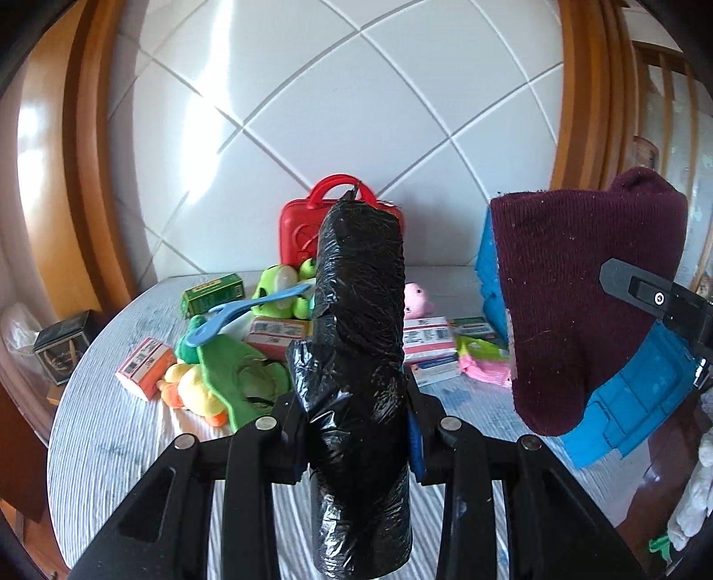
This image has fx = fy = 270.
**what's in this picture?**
A gripper holds a long bundle wrapped in shiny black plastic in front of a round table covered with toys, small boxes and a red case.

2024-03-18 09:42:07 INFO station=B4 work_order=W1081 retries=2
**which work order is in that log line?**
The work order is W1081.

**How much distance separates the camera from the green box at pixel [212, 292] (cm)? Number only.**
59.8

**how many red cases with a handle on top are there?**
There is one.

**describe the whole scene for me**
A round, light-coloured table against a white tiled wall holds plush-looking toys, small boxes, a blue spoon-like utensil and a red case with a handle. In front, black gripper jaws hold a long item wrapped in black plastic. On the right, another black gripper arm holds a dark maroon knit item near a bright blue plastic object.

**depth check: the pink plush toy at pixel [418, 300] vs the black plastic-wrapped roll at pixel [361, 312], which is farther**
pink plush toy

**What is the distance between the camera and the orange box at pixel [145, 366] (cm)? Number only.**
38.4

